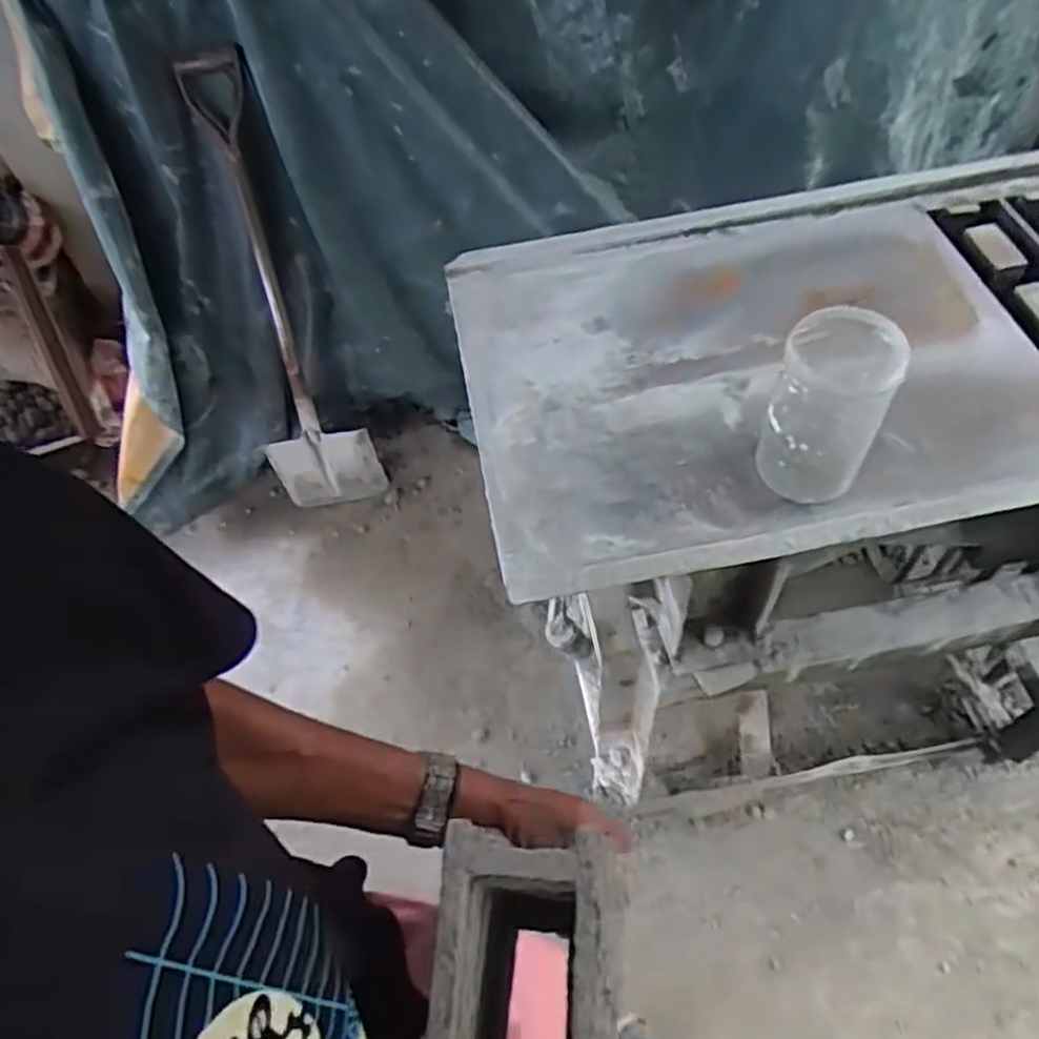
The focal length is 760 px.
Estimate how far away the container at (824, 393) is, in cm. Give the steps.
Edges: (871, 309), (780, 496)
Real size: about 18.8 cm
Size in pixels = sqrt((871 - 780)^2 + (496 - 309)^2) = 208 px
Depth = focal length * real size / size in pixels = 760 * 18.8 / 208 = 68.7 cm
